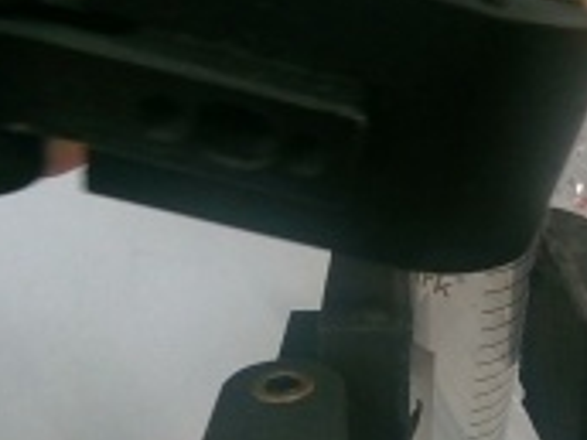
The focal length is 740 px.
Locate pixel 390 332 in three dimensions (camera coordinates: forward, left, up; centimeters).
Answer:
(7.5, -1.0, -1.2)

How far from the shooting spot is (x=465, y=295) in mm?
79

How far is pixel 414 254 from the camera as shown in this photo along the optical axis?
0.065m

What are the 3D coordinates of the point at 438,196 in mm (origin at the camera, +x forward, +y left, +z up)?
(61, -12, 2)

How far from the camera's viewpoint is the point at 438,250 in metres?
0.064

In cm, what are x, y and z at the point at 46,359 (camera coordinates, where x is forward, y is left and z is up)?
(26.9, 8.4, -4.9)

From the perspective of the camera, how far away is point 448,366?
88mm

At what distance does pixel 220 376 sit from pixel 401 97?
0.689 feet

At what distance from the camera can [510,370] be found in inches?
3.55

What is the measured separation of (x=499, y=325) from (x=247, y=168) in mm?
38

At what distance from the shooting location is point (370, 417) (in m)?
0.077

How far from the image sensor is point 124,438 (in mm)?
239

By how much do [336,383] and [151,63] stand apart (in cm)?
3.4

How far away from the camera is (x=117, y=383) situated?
0.257m

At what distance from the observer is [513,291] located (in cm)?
8.1
